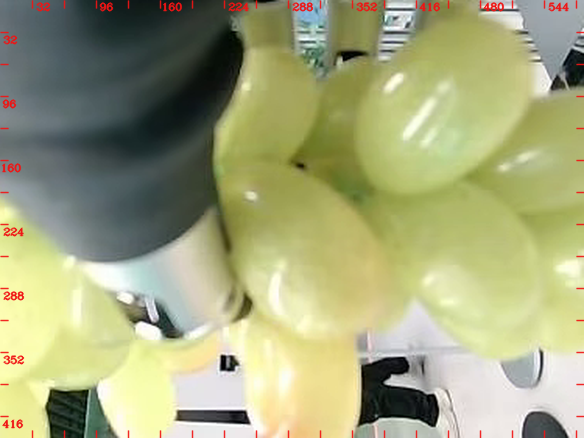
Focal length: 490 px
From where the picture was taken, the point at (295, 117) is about 9.7 centimetres away.
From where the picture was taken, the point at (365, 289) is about 8.3 centimetres away.
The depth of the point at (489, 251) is 8.6 centimetres.
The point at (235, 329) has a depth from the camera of 9.4 centimetres.
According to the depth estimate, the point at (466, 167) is 8.5 centimetres from the camera.
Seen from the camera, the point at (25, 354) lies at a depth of 9.6 centimetres.
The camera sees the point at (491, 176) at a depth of 9.1 centimetres.
